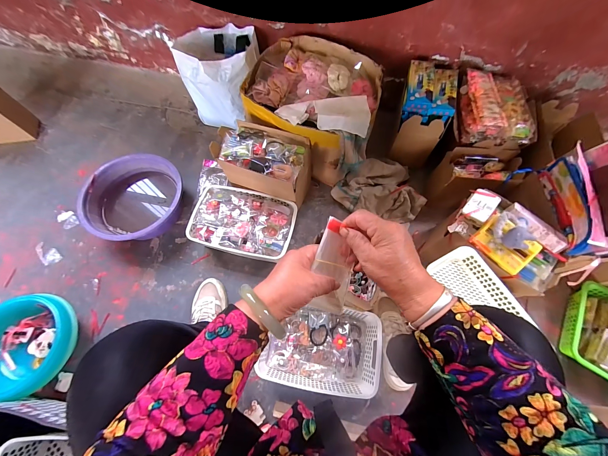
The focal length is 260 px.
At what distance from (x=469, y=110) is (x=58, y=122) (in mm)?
1464

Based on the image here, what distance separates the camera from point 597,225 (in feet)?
1.734

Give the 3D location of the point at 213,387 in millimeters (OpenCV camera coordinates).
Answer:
(-84, 148, 238)

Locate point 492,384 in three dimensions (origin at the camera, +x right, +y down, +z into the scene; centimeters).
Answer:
(16.9, 14.0, 22.9)

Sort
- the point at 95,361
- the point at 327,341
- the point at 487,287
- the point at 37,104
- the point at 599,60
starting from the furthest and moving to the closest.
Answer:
the point at 37,104, the point at 599,60, the point at 327,341, the point at 487,287, the point at 95,361

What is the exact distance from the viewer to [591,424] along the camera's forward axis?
0.688 feet

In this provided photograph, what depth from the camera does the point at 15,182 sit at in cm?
86.7

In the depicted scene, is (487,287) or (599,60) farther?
(599,60)

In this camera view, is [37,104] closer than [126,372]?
No

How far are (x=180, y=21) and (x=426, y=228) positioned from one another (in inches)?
43.59

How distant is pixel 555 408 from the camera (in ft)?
0.697

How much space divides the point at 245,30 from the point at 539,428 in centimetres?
112.5

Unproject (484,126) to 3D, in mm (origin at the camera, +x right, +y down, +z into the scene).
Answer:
(507, -286, 718)

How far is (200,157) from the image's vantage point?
0.968 metres

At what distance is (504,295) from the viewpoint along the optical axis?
55.2 cm

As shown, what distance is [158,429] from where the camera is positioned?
0.217 meters

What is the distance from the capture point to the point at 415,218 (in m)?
0.844

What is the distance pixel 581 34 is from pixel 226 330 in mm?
1165

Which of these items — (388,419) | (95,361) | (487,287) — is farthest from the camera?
(487,287)

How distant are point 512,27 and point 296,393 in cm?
116.3

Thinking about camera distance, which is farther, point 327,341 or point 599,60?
point 599,60

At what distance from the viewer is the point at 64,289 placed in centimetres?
76.8

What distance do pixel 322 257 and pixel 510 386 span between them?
0.216 metres
